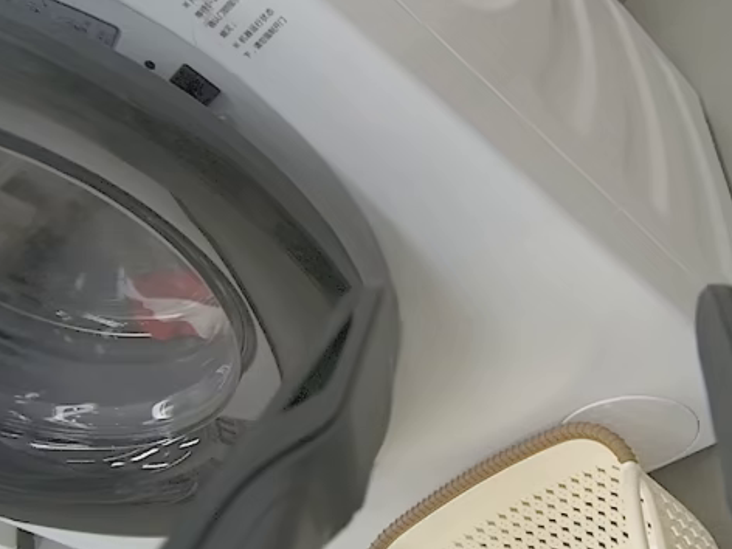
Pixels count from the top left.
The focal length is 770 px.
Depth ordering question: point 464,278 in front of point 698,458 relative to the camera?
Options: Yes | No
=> Yes
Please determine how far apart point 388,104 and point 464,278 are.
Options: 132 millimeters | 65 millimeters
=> 132 millimeters
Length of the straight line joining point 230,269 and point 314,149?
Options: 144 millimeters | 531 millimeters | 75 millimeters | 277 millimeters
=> 75 millimeters
